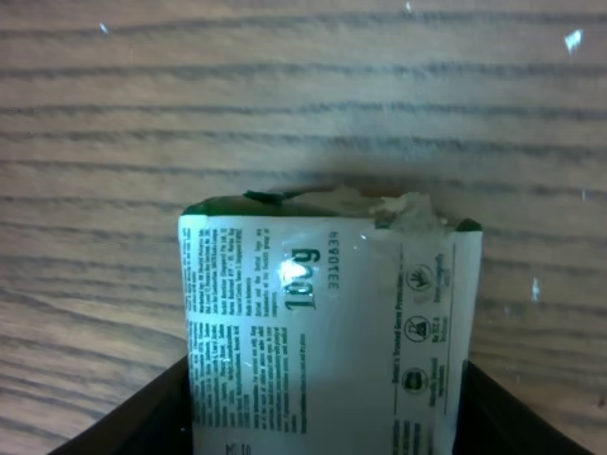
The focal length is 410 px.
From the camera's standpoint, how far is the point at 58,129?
108 millimetres

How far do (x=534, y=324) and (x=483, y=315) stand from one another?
12 millimetres

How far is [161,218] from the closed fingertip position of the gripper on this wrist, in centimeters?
5.5

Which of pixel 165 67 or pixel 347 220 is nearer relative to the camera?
pixel 347 220

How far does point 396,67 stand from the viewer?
9.6 centimetres

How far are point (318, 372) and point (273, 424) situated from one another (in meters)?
0.01

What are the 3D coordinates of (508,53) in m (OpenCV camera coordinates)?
(0.047, -0.040, 0.092)

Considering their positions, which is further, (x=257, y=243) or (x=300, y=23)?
(x=300, y=23)

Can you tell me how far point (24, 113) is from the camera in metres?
0.11

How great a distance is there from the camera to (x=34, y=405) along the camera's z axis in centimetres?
11.4

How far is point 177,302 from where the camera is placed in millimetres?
107

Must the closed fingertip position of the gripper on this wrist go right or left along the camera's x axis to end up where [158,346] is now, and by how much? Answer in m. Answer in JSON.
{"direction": "left", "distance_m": 0.041}

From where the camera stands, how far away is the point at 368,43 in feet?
0.32

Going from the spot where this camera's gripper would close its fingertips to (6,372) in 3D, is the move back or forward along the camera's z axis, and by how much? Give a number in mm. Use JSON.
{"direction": "forward", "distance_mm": 20}

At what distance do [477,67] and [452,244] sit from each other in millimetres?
53

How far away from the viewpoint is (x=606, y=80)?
90 millimetres

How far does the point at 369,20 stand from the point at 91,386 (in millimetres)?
118

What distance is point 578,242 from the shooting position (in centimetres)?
9.2

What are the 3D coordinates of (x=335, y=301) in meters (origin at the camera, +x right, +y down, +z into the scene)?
(0.005, 0.012, 0.067)

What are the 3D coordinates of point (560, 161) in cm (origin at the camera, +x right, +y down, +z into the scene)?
(6.0, -1.5, 9.2)

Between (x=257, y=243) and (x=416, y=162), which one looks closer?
(x=257, y=243)

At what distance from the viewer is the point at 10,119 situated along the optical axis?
0.11m

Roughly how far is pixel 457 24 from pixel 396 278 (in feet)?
0.21

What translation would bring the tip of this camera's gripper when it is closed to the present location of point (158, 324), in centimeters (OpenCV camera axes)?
(-4.1, -0.9, 1.3)

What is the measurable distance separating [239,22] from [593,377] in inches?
4.74
